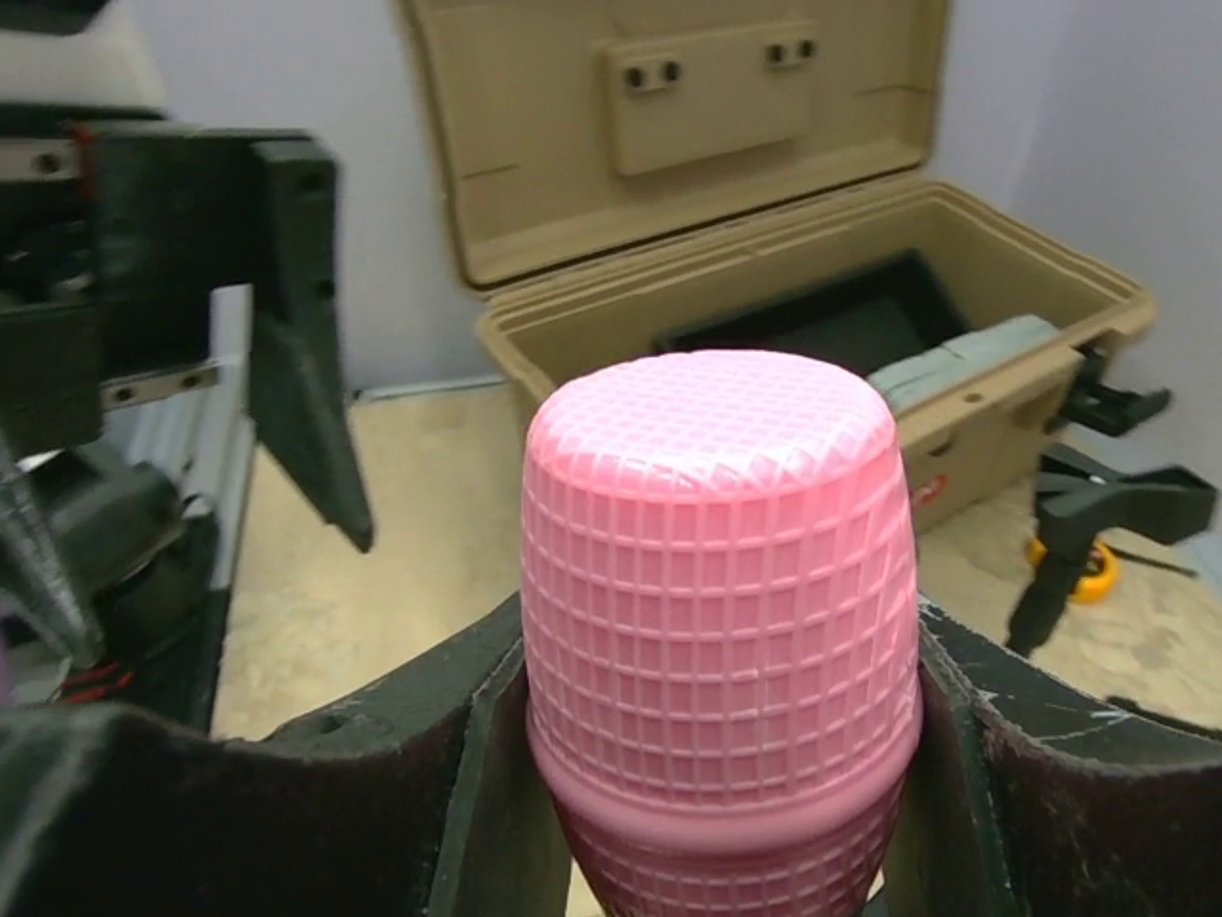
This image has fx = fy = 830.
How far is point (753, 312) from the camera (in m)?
0.661
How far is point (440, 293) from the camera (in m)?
0.749
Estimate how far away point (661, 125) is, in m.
0.574
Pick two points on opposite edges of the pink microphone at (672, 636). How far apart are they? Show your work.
Actual size ≈ 4.1 cm
Opposite edges: (525, 640), (918, 630)
Apparent size = √((918 - 525)² + (640 - 630)²) = 393 px
